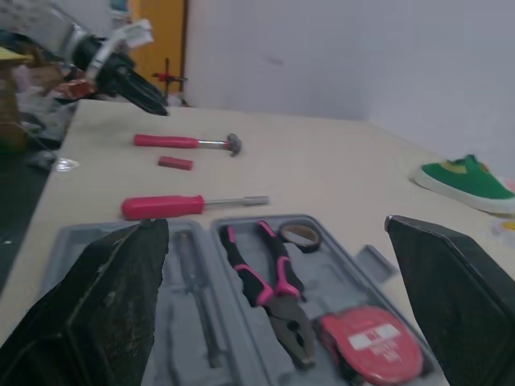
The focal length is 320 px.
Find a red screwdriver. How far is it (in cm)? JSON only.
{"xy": [138, 208], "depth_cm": 31.9}
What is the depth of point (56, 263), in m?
0.231
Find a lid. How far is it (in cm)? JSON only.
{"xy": [376, 343], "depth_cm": 20.7}
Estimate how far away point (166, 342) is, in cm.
19.6
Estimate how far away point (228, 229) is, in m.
0.306
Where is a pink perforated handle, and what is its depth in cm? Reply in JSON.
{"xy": [142, 140], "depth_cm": 48.0}
